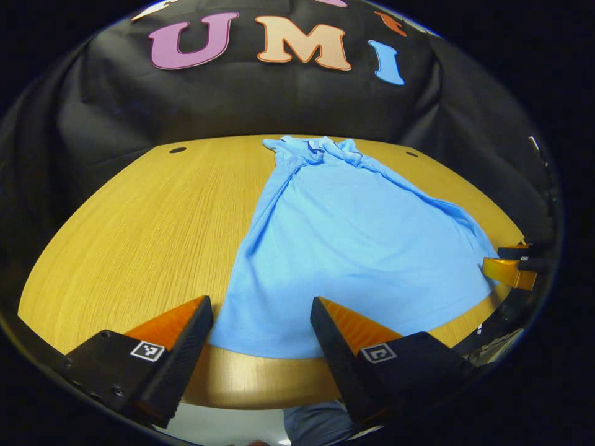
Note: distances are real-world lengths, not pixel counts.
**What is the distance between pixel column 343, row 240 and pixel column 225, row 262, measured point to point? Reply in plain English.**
~13.5 cm

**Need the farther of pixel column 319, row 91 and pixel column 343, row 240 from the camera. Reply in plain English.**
The more distant is pixel column 319, row 91.

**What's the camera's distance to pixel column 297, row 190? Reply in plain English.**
I'd say 30.3 cm.

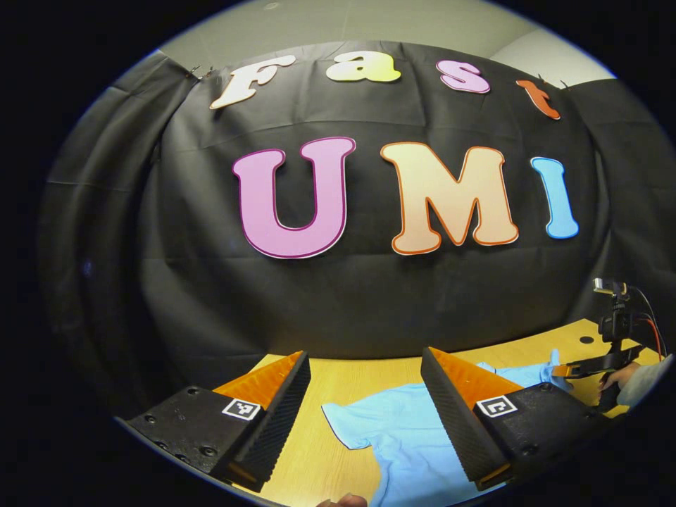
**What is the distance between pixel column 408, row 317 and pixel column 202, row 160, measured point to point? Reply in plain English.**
~77.0 cm

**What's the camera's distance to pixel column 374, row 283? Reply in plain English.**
I'd say 48.1 cm.

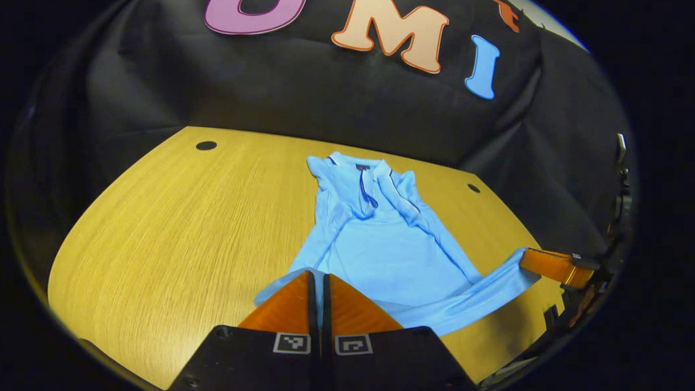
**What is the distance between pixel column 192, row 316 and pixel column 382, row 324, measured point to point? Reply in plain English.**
~20.5 cm

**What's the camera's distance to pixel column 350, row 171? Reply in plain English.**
I'd say 46.7 cm.

